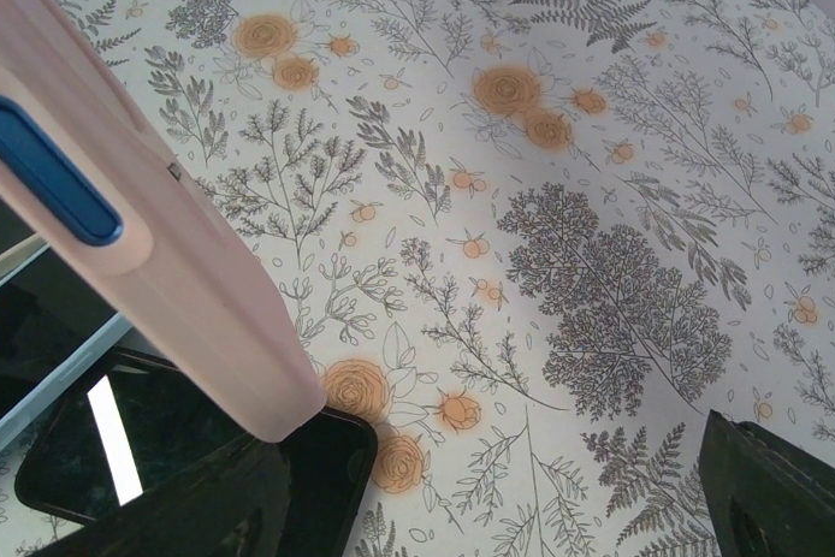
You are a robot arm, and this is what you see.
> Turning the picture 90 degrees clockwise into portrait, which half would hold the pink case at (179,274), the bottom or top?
Top
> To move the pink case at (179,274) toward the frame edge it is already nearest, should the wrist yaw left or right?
Right
